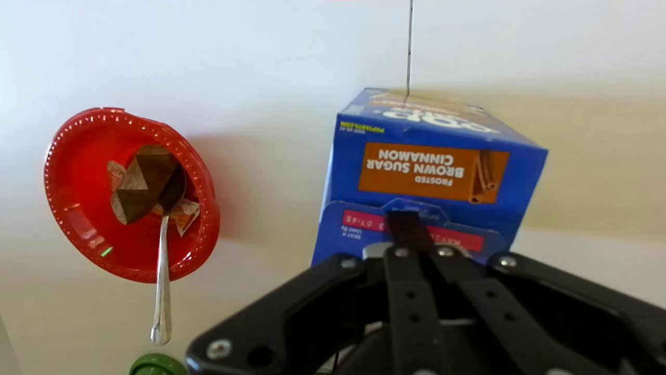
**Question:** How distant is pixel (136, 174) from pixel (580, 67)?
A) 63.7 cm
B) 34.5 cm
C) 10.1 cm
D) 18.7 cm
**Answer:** B

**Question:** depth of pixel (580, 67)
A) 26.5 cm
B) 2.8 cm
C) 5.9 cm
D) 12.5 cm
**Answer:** A

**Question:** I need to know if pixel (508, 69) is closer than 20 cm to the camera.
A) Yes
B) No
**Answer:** B

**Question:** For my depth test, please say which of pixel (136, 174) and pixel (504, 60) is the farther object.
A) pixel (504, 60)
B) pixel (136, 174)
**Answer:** B

